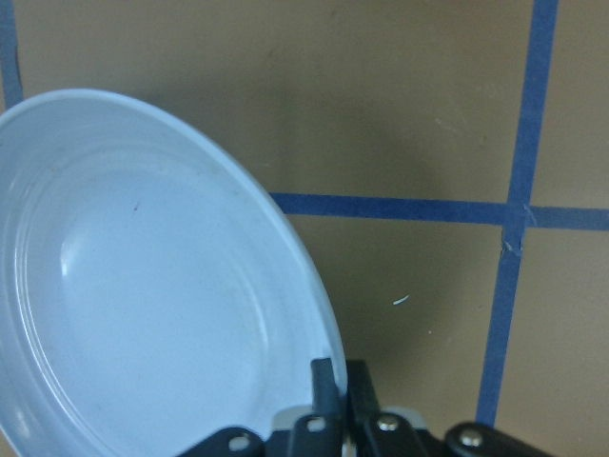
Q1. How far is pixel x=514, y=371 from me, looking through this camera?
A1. 8.5 in.

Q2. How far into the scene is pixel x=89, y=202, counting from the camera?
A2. 7.3 in.

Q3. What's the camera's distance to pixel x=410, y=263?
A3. 8.2 in.

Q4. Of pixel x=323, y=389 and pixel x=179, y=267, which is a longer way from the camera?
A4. Pixel x=179, y=267.

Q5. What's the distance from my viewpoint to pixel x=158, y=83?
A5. 7.9 in.

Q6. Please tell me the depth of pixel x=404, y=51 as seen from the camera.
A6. 7.4 in.

